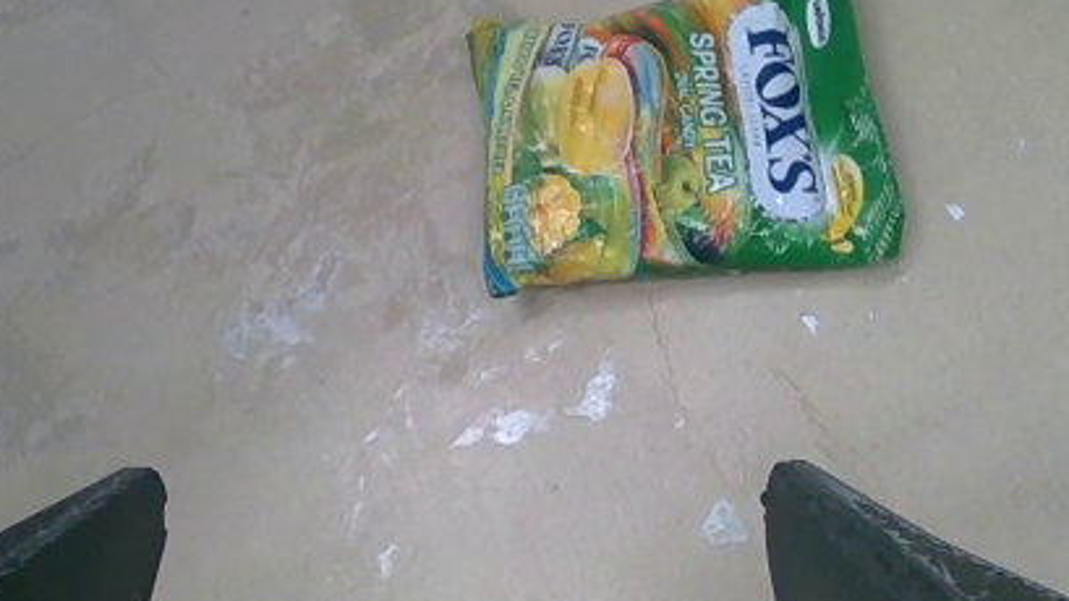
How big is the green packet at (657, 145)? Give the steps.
Physical span: about 15.4 cm
Edges: (487, 182), (870, 100)
Span in the image = sqrt((870 - 487)^2 + (182 - 100)^2) = 392 px
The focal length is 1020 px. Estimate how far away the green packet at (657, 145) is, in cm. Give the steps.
Depth = focal length * physical span / span in the image = 1020 * 15.4 / 392 = 40.1 cm
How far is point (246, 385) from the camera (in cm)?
44.6
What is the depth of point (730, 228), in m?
0.390
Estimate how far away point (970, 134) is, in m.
0.403
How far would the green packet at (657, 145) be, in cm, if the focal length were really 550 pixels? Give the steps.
Depth = focal length * physical span / span in the image = 550 * 15.4 / 392 = 21.6 cm
